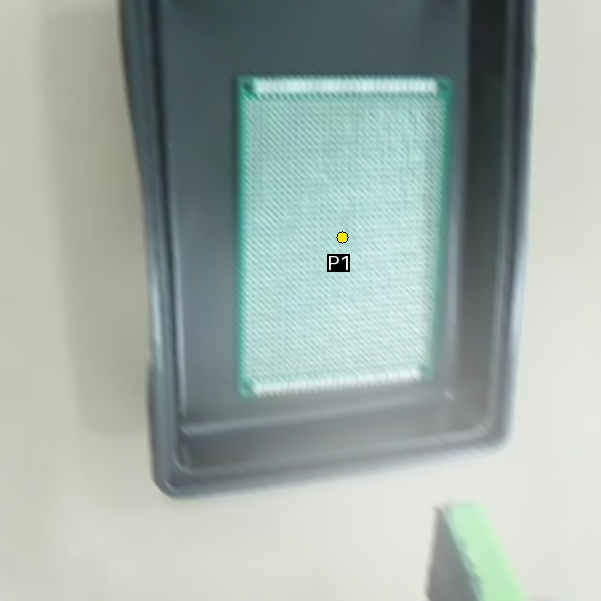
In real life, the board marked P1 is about 12 centimetres long.
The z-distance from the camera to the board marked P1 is 31 centimetres.
